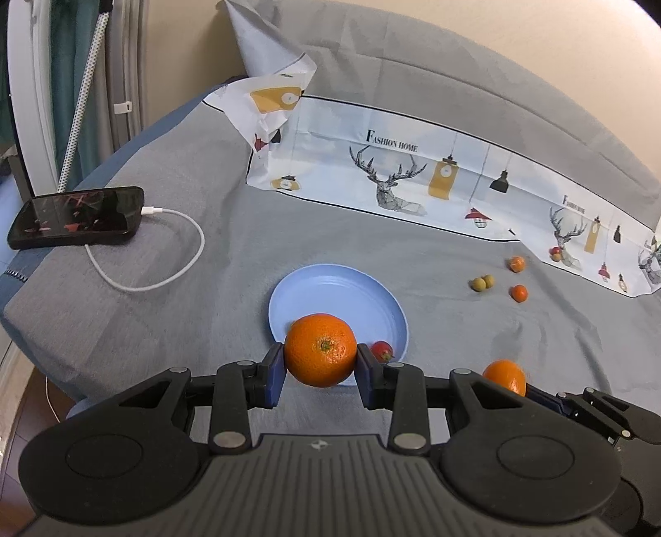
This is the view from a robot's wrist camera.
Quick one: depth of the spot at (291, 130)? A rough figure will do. 650 mm
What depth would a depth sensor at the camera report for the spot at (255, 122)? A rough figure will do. 544 mm
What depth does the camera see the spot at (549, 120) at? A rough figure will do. 565 mm
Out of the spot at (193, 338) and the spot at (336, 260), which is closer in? The spot at (193, 338)
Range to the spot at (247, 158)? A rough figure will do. 508 mm
